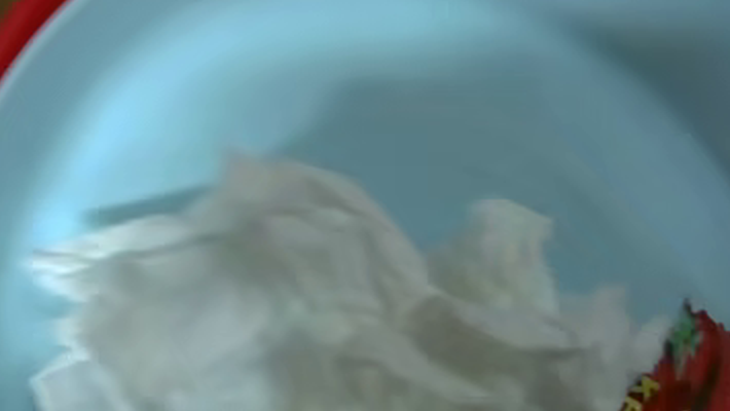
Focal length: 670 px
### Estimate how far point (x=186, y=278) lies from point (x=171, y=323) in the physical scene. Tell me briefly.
My estimate is 1.0 centimeters.

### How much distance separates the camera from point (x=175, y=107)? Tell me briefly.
That's 13.8 centimeters.

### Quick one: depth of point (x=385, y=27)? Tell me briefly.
Somewhere near 13.4 centimeters.

